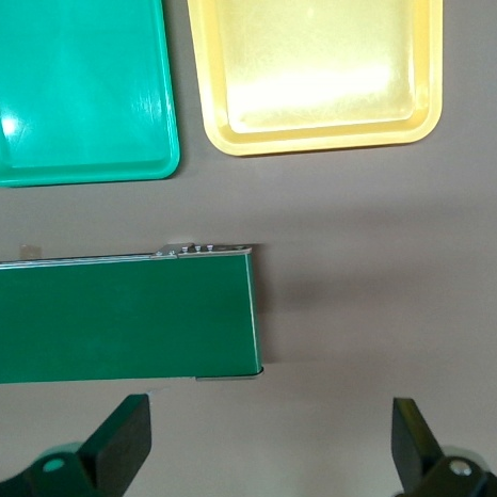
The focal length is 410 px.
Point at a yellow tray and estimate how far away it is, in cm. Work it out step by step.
Location: (301, 75)
Edge pixels: (198, 77), (441, 77)
Span in the image = 441 - 198 = 243 px
Actual span ≈ 26.4 cm
Distance = focal length × actual span / span in the image = 410 × 26.4 / 243 = 44.5 cm
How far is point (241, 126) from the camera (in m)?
0.489
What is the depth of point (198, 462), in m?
0.618
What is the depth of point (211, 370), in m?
0.499
